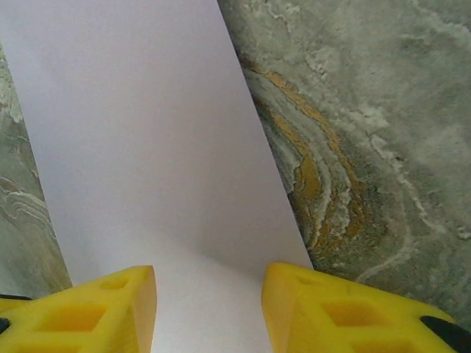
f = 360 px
gripper-frame in-plane gripper move to the paper at <158, 172>: left 17 millimetres and up 19 millimetres
the paper at <158, 172> offset from the jaw tips along pointing direction: 23 millimetres
